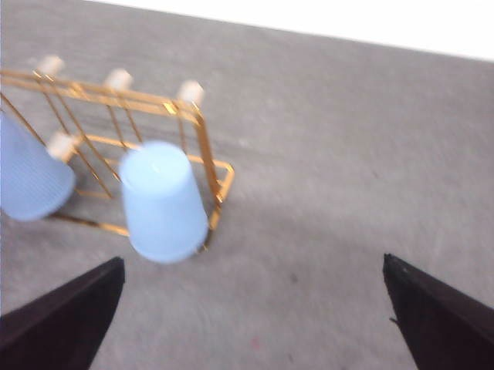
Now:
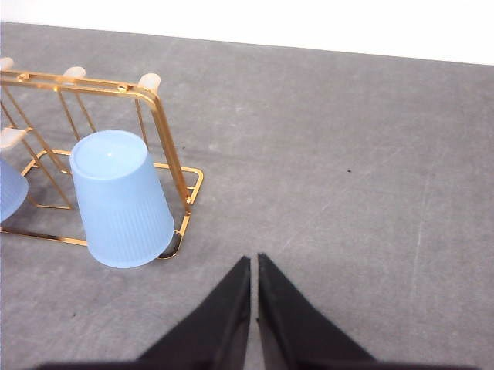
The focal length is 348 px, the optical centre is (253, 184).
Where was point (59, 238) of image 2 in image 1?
[99, 225]
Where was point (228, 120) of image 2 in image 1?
[259, 114]
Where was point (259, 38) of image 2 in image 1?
[294, 25]
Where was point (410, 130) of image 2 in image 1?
[441, 135]
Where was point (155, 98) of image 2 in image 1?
[198, 115]
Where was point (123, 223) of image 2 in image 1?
[164, 226]
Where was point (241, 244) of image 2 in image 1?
[266, 241]
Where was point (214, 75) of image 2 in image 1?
[247, 64]
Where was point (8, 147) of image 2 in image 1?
[61, 151]
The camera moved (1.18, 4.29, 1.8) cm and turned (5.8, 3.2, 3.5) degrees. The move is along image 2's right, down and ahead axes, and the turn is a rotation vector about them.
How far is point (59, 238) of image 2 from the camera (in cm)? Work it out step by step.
In image 1: (99, 225)
Lens distortion: small
Corrected for the turn = (99, 225) rotated by (-5.8, -3.2, -3.5) degrees = (76, 273)
Parallax in y = 273 - 238 = 35 px
Pixels from centre = 273 - 184 = 89 px
Depth = (focal length * move down - pixels from centre * move ahead) / parallax = (348 * 4.29 - 89 * 1.8) / 35 = (1492.92 - 160.2) / 35 = 1332.72 / 35 = 38.1 cm
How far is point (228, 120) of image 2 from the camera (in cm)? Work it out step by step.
In image 1: (259, 114)
Lens distortion: small
Corrected for the turn = (259, 114) rotated by (-5.8, -3.2, -3.5) degrees = (236, 150)
Parallax in y = 150 - 120 = 30 px
Pixels from centre = 150 - 184 = -34 px
Depth = (focal length * move down - pixels from centre * move ahead) / parallax = (348 * 4.29 - (-34) * 1.8) / 30 = (1492.92 - (-61.2)) / 30 = 1554.12 / 30 = 51.8 cm
